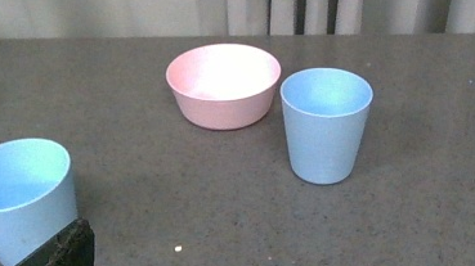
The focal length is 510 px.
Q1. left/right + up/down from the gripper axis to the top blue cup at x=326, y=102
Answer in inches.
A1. Go 1.9 inches right and 6.1 inches down.

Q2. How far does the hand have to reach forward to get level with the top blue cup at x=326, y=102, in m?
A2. Around 0.335 meters to go.

